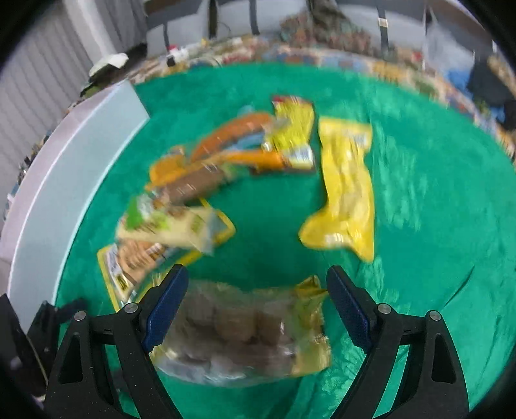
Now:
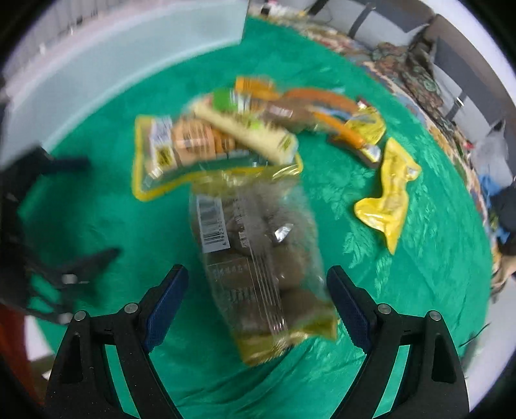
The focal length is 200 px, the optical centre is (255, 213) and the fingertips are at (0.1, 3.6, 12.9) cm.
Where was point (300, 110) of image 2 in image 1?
[198, 177]
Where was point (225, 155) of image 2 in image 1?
[162, 258]
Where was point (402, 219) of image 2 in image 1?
[371, 206]
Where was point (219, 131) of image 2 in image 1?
[145, 242]
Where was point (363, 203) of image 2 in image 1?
[312, 226]
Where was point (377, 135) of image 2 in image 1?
[304, 131]
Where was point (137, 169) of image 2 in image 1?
[113, 298]
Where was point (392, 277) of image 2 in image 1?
[389, 274]
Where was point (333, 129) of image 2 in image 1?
[248, 164]
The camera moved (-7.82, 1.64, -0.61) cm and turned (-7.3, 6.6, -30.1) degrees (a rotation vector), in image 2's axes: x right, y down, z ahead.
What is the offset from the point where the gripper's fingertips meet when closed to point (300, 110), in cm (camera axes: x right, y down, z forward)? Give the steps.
Same point in image 1: (198, 177)
Lens distortion: significant, but it mostly cancels in the depth
Without the rotation = (198, 177) rotated by (7.3, -6.6, 30.1) degrees = (205, 117)
Shift in x = 205 - 300 = -95 px
Pixels from centre = 205 - 255 = -50 px
Depth = (focal length × move right - pixels from centre × move ahead) / shift = (200 × (-7.82) - (-50) × (-0.61)) / (-95) = (-1564 - 30.5) / (-95) = -1594.5 / (-95) = 16.8 cm
Right of the camera ≈ 4.2 cm
Down from the camera ≈ -9.8 cm
Offset = (right, down, depth) - fingertips = (4.2, -9.8, 16.8) - (0.1, 3.6, 12.9) = (4.1, -13.4, 3.9) cm
Would closing now pinch that exact spot? no
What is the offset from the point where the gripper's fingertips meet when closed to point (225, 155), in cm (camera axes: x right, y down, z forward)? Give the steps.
Same point in image 1: (162, 258)
Lens distortion: too large to triangulate
Depth ≈ 15.6 cm
Right of the camera ≈ -2.4 cm
Down from the camera ≈ -4.7 cm
Offset = (right, down, depth) - fingertips = (-2.4, -4.7, 15.6) - (0.1, 3.6, 12.9) = (-2.5, -8.3, 2.7) cm
Would closing now pinch that exact spot? no
